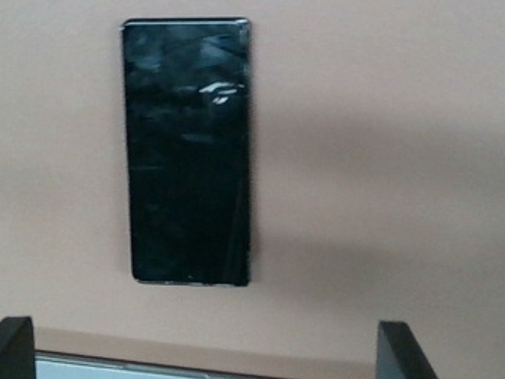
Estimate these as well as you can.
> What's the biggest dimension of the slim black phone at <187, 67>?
I'd say 157 millimetres.
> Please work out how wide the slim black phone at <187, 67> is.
The slim black phone at <187, 67>: about 71 millimetres.
